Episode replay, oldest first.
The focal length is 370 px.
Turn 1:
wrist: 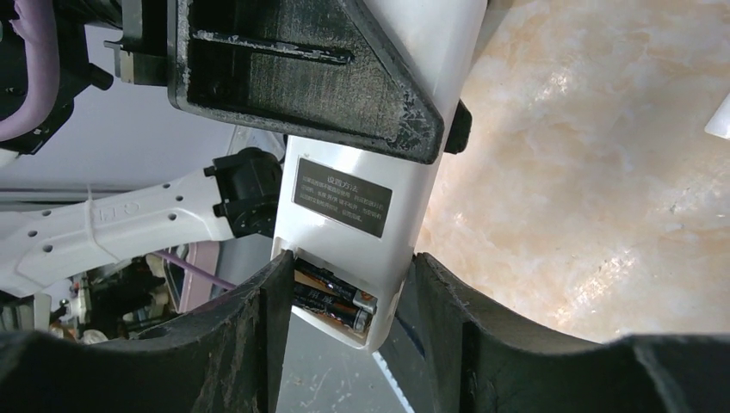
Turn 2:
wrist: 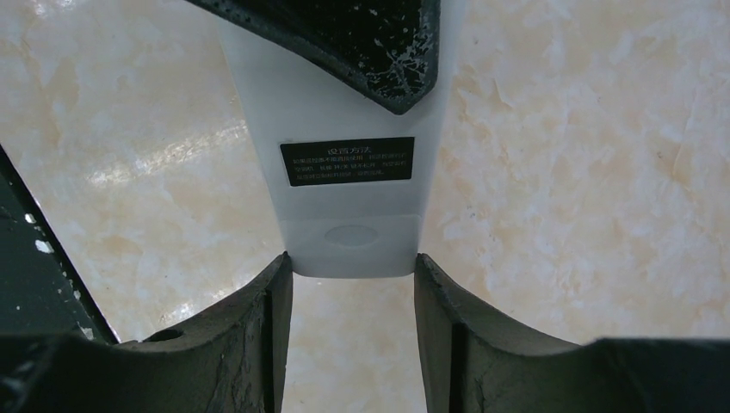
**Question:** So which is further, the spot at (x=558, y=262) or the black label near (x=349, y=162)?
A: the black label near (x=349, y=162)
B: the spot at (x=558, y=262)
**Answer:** B

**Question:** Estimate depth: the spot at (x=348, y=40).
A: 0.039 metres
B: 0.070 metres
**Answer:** B

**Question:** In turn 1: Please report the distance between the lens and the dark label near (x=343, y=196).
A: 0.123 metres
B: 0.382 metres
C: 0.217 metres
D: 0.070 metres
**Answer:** A

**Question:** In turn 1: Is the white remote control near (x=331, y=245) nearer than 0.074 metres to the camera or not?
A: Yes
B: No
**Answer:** B

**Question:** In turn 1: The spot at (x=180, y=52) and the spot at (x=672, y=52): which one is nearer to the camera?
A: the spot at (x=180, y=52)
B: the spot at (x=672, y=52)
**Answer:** A

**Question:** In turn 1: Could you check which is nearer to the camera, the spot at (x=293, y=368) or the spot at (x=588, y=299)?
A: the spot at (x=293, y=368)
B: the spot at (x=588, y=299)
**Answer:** B

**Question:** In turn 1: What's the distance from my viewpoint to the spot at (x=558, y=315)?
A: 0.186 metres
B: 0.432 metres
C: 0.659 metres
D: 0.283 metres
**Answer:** D

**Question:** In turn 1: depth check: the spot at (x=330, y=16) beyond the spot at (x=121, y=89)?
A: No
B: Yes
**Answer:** A

